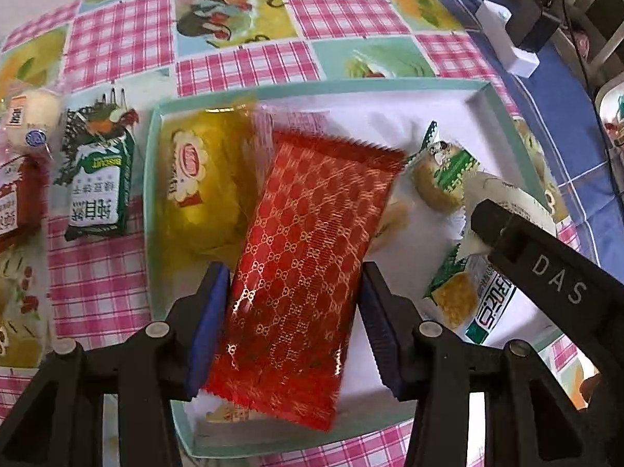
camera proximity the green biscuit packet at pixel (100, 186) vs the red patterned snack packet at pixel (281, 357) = red patterned snack packet
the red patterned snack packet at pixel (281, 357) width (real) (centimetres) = 4.4
